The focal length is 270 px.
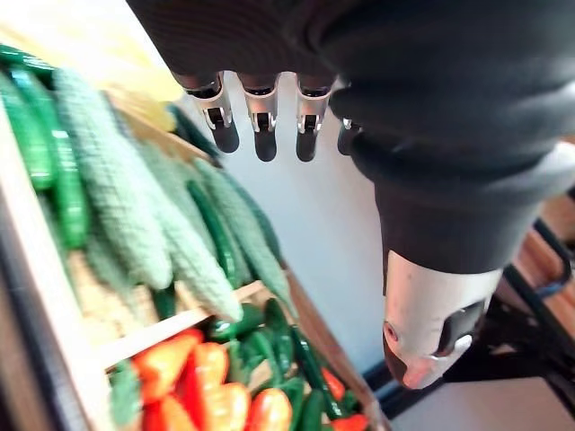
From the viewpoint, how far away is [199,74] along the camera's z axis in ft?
0.306

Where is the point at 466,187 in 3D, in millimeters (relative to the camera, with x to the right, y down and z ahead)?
(39, -8, 62)

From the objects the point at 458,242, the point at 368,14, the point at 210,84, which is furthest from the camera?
the point at 210,84

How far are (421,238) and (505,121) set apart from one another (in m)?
0.035

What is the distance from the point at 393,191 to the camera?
0.073m

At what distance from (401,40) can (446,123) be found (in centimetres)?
1.8

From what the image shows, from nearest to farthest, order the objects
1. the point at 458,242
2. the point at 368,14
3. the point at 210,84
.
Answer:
the point at 368,14 → the point at 458,242 → the point at 210,84

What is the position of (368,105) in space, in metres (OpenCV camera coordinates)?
(0.017, -0.027, 0.062)

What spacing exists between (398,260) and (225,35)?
0.271 feet

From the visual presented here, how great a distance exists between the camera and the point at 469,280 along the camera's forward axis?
8.0cm

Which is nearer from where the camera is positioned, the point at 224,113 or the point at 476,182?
the point at 476,182

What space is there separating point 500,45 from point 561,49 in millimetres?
10

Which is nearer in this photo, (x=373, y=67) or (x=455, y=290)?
(x=373, y=67)

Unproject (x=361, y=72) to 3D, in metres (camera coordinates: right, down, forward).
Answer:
(0.014, -0.033, 0.059)

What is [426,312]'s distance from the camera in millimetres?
92

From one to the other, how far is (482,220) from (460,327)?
0.044m

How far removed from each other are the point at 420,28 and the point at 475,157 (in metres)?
0.029

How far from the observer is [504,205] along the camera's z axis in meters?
0.062

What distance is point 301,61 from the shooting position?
0.080 m

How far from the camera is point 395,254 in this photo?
8.8cm

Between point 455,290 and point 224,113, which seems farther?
point 224,113

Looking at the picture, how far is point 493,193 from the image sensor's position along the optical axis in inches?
2.39

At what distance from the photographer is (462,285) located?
3.19 inches
